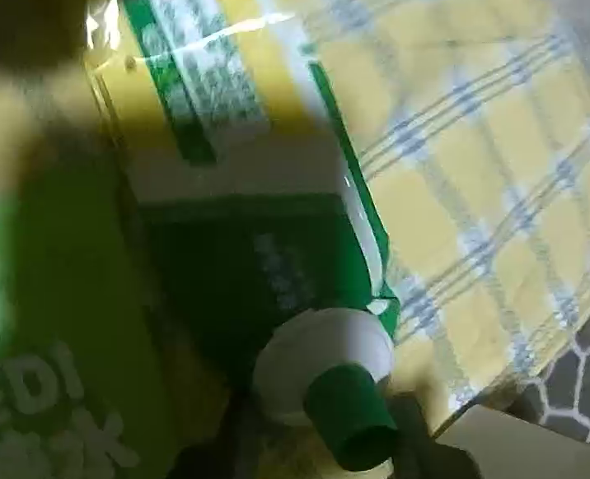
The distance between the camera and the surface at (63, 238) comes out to 0.114 meters.
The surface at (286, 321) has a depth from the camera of 0.115 meters.
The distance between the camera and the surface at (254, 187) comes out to 0.114 meters.
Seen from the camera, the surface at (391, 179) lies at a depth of 0.146 meters.
